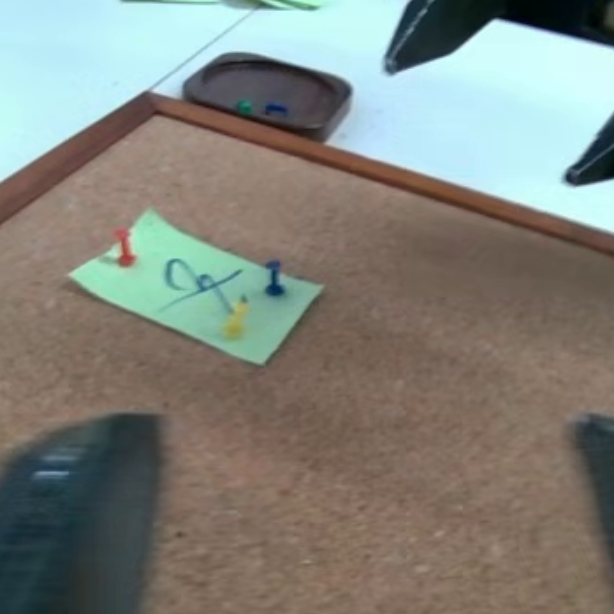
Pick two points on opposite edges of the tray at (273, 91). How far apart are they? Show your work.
True size ≈ 9.2 cm
Endpoints: (199, 69), (346, 114)
Size in pixels = √((346 − 199)² + (114 − 69)²) = 154 px
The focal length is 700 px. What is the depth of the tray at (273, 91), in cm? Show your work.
Depth = focal length × true size / size in pixels = 700 × 9.2 / 154 = 41.8 cm
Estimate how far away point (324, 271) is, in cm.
28.3
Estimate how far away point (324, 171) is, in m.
0.344
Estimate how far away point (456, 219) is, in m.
0.329
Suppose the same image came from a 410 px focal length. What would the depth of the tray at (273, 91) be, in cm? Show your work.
Depth = focal length × true size / size in pixels = 410 × 9.2 / 154 = 24.5 cm
